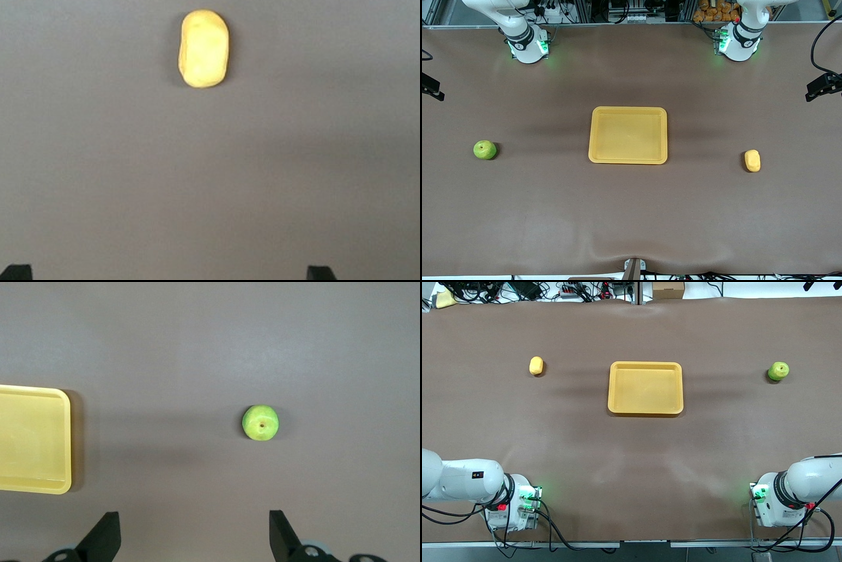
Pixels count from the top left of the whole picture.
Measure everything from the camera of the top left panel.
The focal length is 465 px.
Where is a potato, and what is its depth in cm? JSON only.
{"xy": [206, 48], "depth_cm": 53.7}
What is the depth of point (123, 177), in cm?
63.3
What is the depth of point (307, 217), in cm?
63.6
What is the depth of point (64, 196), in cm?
64.2
